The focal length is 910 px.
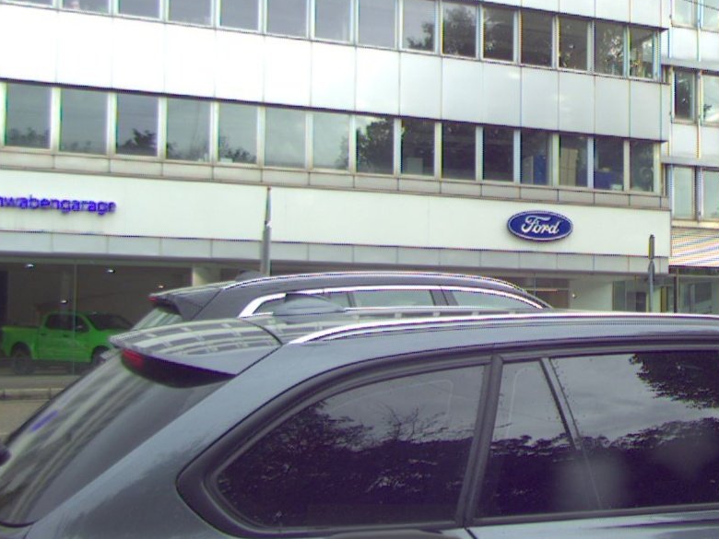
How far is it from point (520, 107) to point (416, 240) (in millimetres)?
5107

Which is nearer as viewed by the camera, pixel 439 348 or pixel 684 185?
pixel 439 348

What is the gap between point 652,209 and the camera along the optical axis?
27.6 metres

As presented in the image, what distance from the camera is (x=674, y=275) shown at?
36.2 metres

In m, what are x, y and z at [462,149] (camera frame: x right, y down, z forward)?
(3.86, -4.24, 33.37)

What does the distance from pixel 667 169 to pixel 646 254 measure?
9.18m

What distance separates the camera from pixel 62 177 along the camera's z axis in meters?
24.1

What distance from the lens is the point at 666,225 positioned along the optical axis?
31428mm

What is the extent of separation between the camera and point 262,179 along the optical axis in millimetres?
25121

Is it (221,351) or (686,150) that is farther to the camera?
(686,150)

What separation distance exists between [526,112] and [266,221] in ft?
27.3

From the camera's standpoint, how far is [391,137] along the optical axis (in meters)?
26.2

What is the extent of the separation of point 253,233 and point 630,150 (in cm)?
1188

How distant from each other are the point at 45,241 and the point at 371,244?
8.14 meters

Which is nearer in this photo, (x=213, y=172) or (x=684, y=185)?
(x=213, y=172)

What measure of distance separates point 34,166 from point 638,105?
17.1 m

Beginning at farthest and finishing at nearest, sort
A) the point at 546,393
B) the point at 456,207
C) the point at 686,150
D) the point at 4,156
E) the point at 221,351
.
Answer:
the point at 686,150, the point at 456,207, the point at 4,156, the point at 546,393, the point at 221,351

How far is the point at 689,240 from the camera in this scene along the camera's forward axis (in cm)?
3167

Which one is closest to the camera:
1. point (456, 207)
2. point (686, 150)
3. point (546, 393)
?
point (546, 393)

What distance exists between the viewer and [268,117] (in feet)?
88.5

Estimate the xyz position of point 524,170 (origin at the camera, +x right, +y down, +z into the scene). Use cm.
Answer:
(511, -292, 2754)

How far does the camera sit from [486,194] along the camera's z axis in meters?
26.4

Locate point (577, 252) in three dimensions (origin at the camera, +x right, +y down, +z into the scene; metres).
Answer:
(6.69, -0.48, 27.06)
